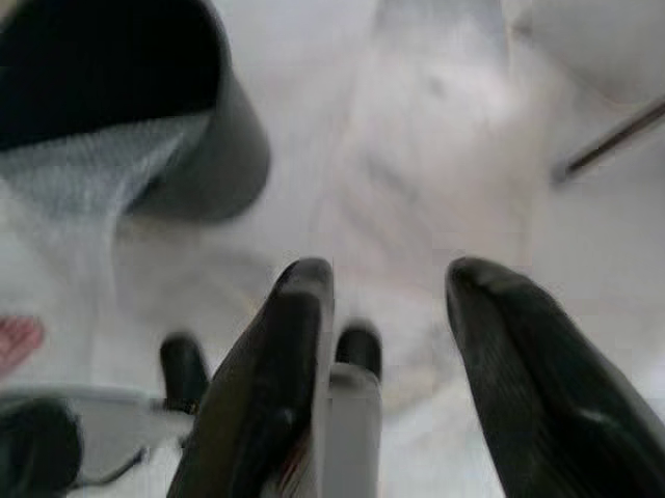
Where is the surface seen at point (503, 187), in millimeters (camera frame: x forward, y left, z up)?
(678, -277, 98)

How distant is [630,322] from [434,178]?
372mm

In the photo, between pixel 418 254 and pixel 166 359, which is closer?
pixel 166 359

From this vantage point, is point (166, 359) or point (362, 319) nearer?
point (166, 359)

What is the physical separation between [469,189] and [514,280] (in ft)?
2.107

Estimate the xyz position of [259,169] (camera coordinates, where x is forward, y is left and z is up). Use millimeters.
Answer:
(670, 116, 125)

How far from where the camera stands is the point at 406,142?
698mm

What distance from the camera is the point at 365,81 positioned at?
711mm

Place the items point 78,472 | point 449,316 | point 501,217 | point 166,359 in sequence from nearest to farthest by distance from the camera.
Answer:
1. point 449,316
2. point 78,472
3. point 166,359
4. point 501,217

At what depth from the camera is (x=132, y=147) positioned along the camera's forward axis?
1.554 feet

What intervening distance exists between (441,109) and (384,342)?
39.4 centimetres

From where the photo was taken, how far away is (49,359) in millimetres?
748

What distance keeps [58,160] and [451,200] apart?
0.545 metres

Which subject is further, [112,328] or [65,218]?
[112,328]

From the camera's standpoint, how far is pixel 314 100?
28.19 inches

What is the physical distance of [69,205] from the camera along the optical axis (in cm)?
43.9

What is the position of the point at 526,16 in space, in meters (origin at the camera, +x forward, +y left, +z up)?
(0.692, -0.322, 0.386)

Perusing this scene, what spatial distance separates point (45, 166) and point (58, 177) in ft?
0.105

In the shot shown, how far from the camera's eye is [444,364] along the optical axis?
65.3 cm

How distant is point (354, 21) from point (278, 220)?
36.7 centimetres

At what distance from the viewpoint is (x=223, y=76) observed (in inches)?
18.35

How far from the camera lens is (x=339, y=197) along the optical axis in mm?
701

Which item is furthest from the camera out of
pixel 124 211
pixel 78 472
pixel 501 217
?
pixel 501 217
